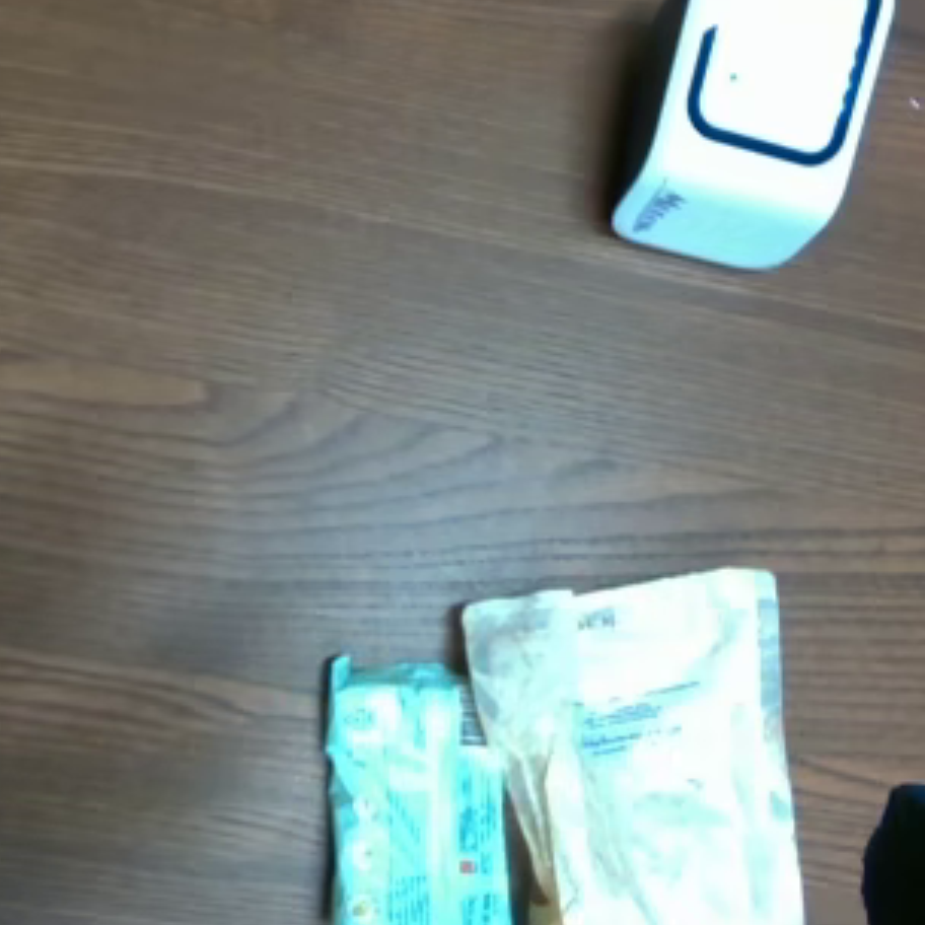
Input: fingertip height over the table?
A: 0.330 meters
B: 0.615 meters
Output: A: 0.330 meters
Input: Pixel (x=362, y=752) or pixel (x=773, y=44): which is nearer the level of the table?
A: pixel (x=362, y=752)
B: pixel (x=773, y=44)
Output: A: pixel (x=362, y=752)
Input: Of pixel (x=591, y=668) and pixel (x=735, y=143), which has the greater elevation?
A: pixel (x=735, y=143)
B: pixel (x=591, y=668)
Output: A: pixel (x=735, y=143)
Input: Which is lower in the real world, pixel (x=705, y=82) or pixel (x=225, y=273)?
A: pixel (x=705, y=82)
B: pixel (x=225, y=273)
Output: B: pixel (x=225, y=273)
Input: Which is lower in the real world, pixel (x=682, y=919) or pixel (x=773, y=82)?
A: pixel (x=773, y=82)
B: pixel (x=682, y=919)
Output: B: pixel (x=682, y=919)
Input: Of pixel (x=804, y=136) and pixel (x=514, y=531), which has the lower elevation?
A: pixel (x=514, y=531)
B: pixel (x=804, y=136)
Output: A: pixel (x=514, y=531)
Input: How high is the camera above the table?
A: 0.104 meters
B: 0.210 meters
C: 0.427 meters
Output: C: 0.427 meters
